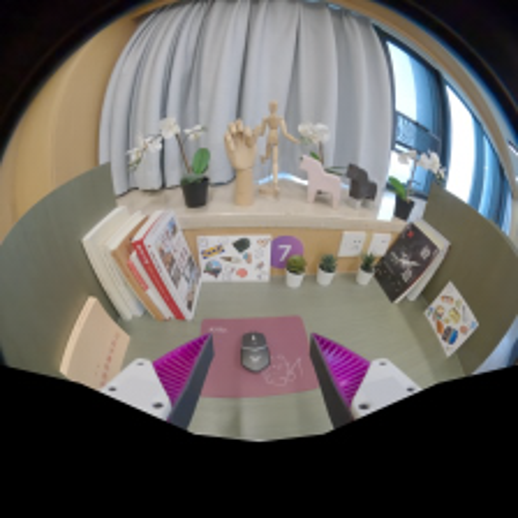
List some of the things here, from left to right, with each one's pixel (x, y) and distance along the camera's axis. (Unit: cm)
1. book: [109, 223], 40.0 cm
2. book: [119, 246], 36.1 cm
3. book: [135, 267], 39.0 cm
4. book: [165, 243], 43.1 cm
5. white orchid plant: [169, 128], 38.2 cm
6. wooden hand model: [239, 139], 47.9 cm
7. black computer mouse: [253, 348], 40.5 cm
8. wooden mannequin figure: [274, 123], 53.7 cm
9. purple round sign: [283, 248], 60.8 cm
10. maroon mouse pad: [292, 371], 39.4 cm
11. small potted plant: [297, 264], 59.2 cm
12. white orchid plant: [311, 135], 55.2 cm
13. pink horse figurine: [317, 179], 58.4 cm
14. small potted plant: [329, 264], 59.7 cm
15. small potted plant: [364, 276], 61.1 cm
16. book: [412, 250], 53.5 cm

